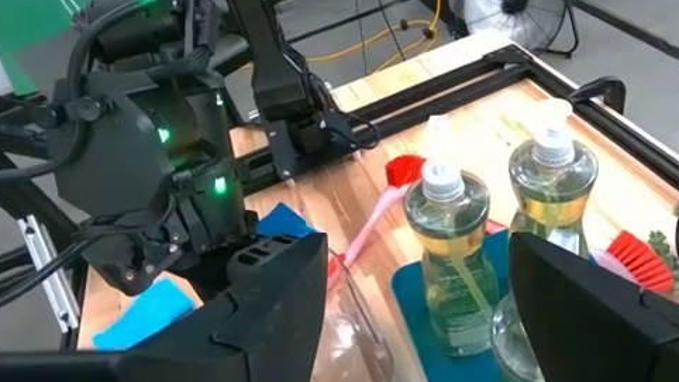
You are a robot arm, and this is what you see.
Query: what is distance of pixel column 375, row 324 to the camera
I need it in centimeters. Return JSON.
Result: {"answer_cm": 49.5}
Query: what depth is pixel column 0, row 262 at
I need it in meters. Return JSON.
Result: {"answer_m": 0.698}
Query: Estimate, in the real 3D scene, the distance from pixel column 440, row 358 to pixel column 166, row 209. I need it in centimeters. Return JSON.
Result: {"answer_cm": 30.9}
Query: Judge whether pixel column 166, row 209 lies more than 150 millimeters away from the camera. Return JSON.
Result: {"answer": true}
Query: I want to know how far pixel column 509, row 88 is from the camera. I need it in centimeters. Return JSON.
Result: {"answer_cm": 71.3}
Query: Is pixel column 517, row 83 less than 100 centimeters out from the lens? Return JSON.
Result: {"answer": true}
